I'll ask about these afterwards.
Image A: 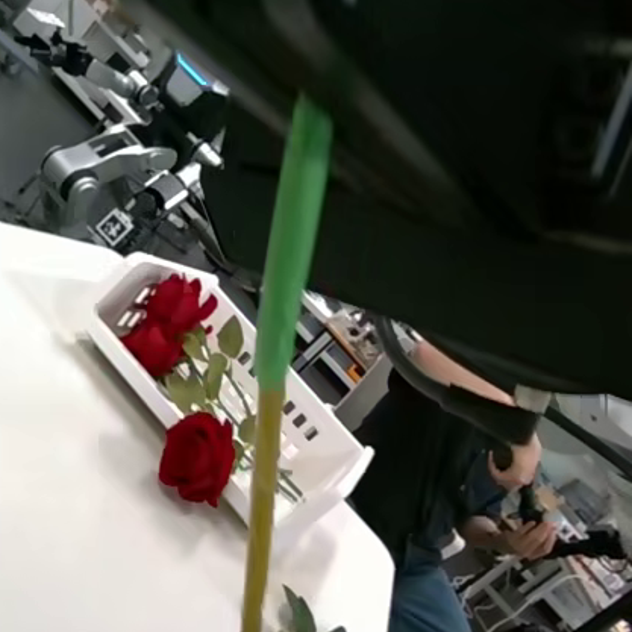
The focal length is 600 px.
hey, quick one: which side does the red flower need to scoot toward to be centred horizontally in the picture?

right

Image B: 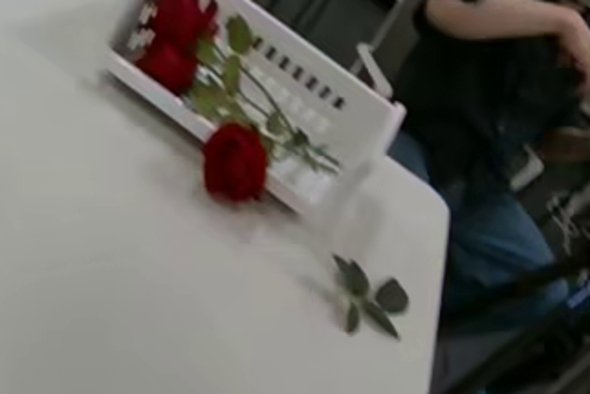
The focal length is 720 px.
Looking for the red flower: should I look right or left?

left

